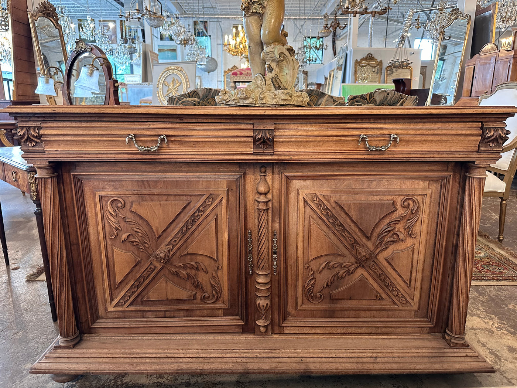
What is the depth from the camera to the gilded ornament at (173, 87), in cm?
202.5
